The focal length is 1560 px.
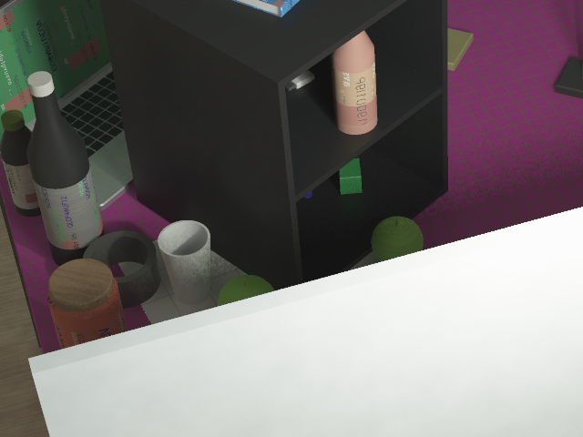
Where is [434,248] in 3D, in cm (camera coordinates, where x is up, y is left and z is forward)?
(-3.0, -13.8, 151.1)

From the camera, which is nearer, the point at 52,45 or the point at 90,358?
the point at 90,358

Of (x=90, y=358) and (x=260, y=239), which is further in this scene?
(x=260, y=239)

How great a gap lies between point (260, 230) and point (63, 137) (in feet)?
0.91

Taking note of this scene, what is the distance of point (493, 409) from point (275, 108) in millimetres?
424

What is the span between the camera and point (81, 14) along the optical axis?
2330 mm

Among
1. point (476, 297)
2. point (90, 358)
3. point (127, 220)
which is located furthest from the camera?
point (127, 220)

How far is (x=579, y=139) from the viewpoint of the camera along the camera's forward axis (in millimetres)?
2228

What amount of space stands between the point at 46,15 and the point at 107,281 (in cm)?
56.3

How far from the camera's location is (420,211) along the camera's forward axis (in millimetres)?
2137

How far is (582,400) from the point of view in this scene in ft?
5.64

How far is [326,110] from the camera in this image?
79.10 inches

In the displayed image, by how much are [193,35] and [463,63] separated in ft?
2.14

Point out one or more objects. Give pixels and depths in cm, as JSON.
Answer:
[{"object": "bottle", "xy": [354, 86], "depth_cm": 191.6}]

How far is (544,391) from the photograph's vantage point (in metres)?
1.69

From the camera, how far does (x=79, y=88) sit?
2.37 m

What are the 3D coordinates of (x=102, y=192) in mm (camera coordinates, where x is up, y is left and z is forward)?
(37, 267, 2201)

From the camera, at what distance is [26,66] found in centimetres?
227.7
